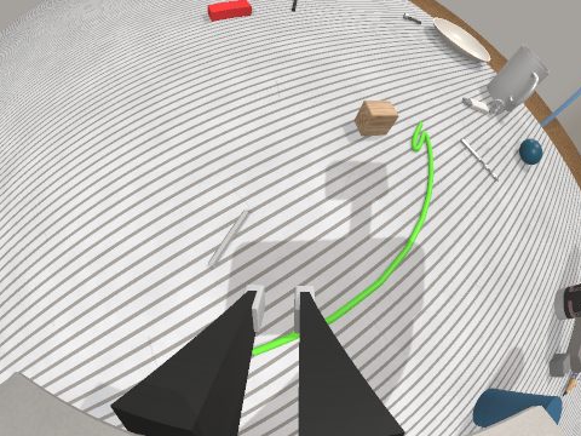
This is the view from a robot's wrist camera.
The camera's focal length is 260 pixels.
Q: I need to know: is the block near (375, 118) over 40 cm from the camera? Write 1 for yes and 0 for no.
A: 0
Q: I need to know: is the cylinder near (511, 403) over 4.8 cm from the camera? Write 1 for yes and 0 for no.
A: 1
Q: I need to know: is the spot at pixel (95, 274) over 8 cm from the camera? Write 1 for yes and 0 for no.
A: 1
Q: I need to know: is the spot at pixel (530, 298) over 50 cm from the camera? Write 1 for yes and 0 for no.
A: 0
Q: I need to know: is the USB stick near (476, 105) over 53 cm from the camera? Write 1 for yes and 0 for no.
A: 0
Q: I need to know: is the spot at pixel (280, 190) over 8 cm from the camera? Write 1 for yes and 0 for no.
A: 1
